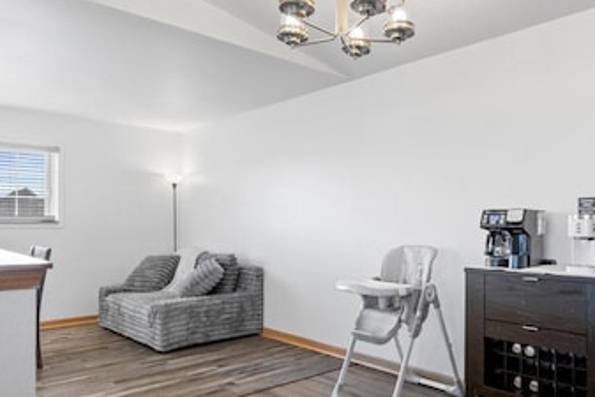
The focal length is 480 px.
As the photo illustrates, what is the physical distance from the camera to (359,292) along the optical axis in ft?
9.79

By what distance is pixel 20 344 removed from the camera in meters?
1.55

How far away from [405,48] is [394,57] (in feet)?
0.61

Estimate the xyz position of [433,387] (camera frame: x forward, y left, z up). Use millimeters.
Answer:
(3277, -1006, -1393)

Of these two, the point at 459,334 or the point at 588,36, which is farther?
the point at 459,334

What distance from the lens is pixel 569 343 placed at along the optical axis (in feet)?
7.33

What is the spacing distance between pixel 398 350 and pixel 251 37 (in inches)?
104

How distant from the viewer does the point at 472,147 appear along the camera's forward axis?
331 centimetres

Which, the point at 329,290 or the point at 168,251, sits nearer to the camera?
the point at 329,290

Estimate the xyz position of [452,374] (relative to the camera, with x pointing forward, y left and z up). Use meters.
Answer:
(3.25, -1.15, -1.30)

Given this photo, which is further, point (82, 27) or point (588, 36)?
point (82, 27)

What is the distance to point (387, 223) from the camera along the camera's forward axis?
392 cm

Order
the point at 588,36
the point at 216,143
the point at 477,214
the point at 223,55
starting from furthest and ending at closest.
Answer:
the point at 216,143
the point at 223,55
the point at 477,214
the point at 588,36

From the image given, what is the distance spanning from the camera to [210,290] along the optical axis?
17.0 ft

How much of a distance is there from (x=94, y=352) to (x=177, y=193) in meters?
2.71

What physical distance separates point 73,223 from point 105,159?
0.86 meters

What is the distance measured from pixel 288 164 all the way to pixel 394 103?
1494 mm

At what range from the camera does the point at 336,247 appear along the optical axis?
441cm

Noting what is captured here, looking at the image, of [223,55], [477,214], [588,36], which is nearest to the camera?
[588,36]

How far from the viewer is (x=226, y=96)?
5.02 m

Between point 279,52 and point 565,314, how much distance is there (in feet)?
9.17

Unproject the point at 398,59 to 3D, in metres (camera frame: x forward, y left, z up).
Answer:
(3.80, -0.83, 1.09)

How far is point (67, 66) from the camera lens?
4.34 meters
